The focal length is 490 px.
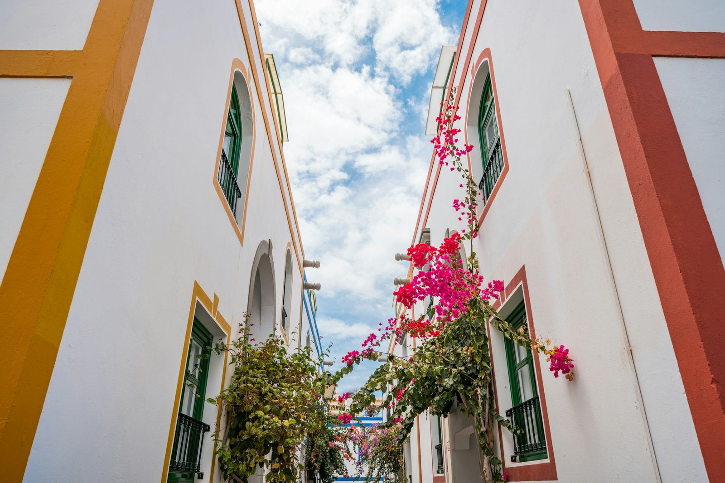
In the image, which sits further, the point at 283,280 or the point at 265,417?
the point at 283,280

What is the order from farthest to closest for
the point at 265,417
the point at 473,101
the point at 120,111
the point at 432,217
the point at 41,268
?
the point at 432,217 → the point at 473,101 → the point at 265,417 → the point at 120,111 → the point at 41,268

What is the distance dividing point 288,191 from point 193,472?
6786mm

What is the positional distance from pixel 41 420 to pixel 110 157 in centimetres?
143

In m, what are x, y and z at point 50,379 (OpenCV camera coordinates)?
(-1.45, 0.64, 2.30)

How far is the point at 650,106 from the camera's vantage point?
292 cm

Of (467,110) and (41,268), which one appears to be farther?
(467,110)

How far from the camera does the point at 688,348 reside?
93.0 inches

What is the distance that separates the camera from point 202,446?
196 inches

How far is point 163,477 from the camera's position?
3738 millimetres

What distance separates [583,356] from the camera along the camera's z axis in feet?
11.0

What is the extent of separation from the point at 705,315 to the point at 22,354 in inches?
124

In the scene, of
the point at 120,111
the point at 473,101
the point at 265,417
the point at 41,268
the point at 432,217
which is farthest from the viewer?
the point at 432,217

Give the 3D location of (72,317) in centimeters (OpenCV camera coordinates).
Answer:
(-146, 38, 248)

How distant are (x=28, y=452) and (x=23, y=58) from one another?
91.0 inches

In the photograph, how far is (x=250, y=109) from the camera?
265 inches

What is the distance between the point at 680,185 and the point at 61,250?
324cm

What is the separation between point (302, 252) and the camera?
13.5m

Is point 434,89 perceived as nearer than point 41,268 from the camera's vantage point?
No

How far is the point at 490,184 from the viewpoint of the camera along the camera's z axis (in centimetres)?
599

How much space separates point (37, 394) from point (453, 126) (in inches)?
261

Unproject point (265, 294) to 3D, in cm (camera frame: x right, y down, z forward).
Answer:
(-179, 98, 910)

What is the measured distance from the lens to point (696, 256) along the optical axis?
2518mm
